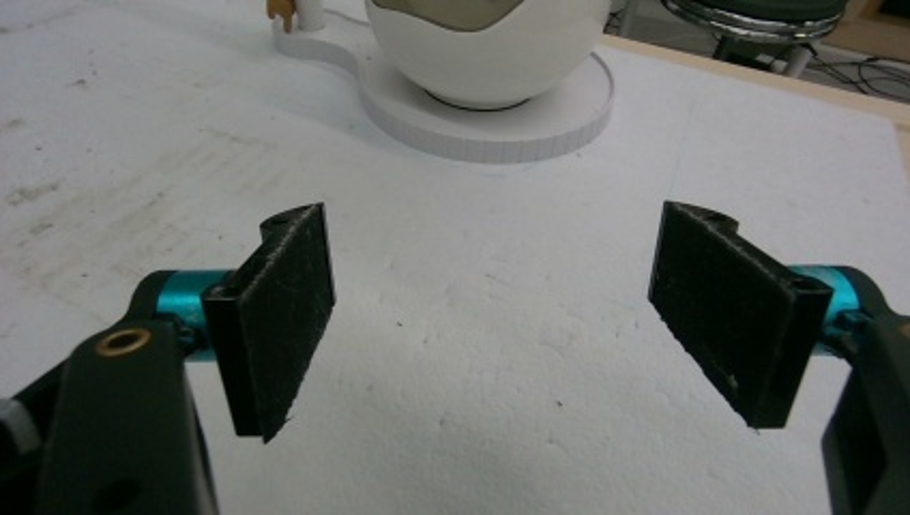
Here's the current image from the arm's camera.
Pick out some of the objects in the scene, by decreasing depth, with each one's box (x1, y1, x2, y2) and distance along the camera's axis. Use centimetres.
- white round base: [273, 11, 614, 163]; 27.4 cm
- white round bowl: [365, 0, 610, 109]; 22.5 cm

